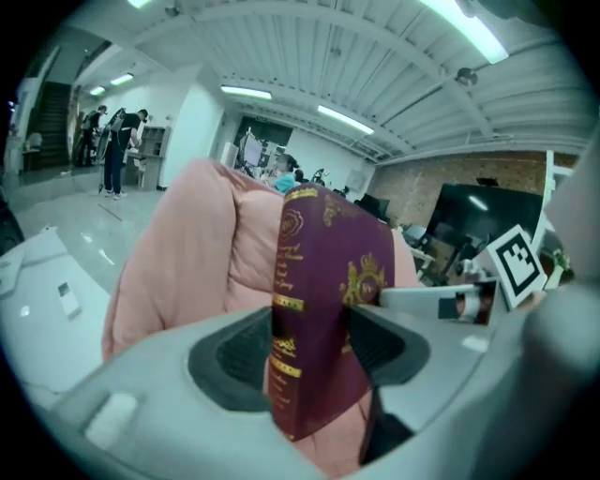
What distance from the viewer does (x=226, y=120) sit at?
3350mm

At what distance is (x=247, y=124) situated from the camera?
3.826 meters

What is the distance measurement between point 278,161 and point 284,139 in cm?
331.2

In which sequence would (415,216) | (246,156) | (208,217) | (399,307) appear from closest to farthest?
(399,307), (208,217), (246,156), (415,216)

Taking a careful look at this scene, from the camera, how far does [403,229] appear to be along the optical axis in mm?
2282

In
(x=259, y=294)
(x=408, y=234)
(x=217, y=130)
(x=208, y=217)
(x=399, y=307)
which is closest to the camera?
(x=399, y=307)

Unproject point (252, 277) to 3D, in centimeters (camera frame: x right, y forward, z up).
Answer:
(-11.0, 26.7, -8.1)

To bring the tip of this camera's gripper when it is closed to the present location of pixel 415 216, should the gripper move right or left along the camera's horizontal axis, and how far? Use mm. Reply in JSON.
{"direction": "right", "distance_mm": 2016}

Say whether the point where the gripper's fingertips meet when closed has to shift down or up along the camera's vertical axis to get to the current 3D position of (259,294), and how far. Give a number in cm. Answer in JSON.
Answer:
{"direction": "down", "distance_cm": 6.8}

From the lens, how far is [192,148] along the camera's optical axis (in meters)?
2.491

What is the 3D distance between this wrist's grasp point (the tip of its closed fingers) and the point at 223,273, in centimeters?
20.7

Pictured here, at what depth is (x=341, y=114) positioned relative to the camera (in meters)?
2.215

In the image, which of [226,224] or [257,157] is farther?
[257,157]

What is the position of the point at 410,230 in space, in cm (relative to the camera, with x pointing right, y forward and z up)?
(157.2, 190.9, 11.1)

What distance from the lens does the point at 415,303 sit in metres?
0.107

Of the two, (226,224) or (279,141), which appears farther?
(279,141)

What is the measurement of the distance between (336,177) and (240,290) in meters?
4.731

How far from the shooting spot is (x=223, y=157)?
4.074 ft

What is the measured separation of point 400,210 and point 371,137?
84.63 inches

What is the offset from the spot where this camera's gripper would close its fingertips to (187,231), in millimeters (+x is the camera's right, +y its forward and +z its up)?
(-190, 68, 63)

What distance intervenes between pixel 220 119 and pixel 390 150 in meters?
4.810

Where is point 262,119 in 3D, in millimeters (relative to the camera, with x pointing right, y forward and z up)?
(-1419, 3607, 3731)

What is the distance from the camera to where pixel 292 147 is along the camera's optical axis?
4.105 meters

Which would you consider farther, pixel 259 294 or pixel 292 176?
pixel 292 176

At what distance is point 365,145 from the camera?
3719 mm

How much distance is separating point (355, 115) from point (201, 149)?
381.7cm

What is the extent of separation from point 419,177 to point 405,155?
92.3 centimetres
